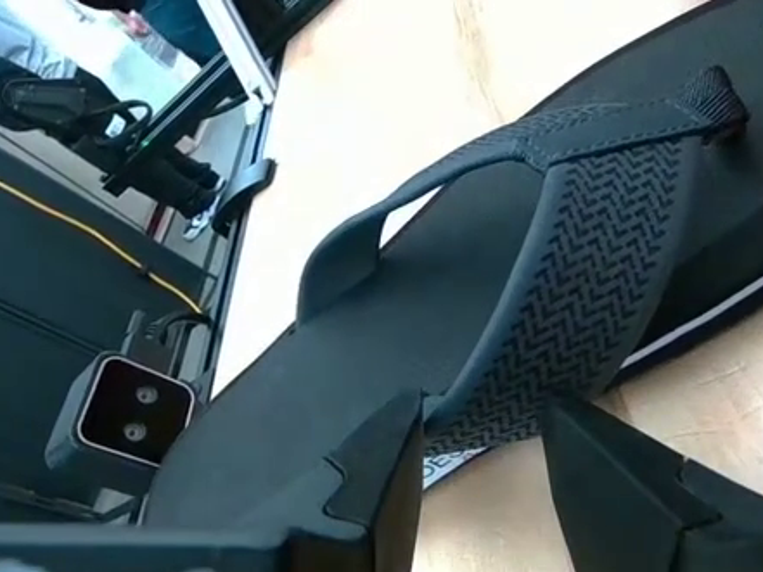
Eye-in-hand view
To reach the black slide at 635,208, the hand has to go right.
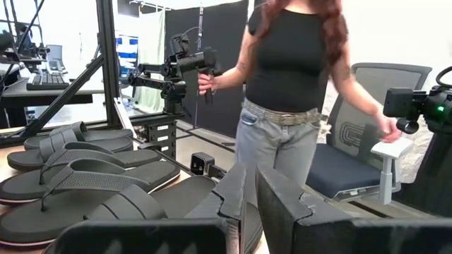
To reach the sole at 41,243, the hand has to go left.
